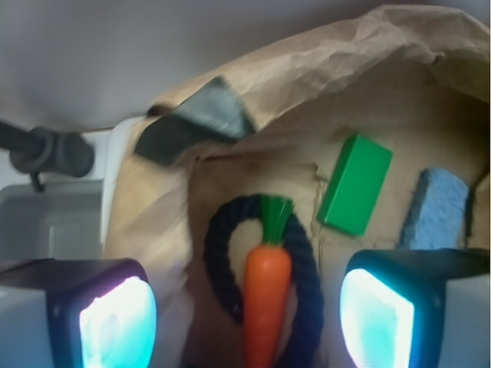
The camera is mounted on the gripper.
Splitting the photo down the middle, which half would be wrong to throw away if the light-blue sponge is needed, right or left?
right
Poking the orange toy carrot so it drifts toward the light-blue sponge: right or left side, as the camera sees it?
left
To make the orange toy carrot's bounding box enclose the green block seen at (364, 161) as well, do you extend it on the right or left side?
right
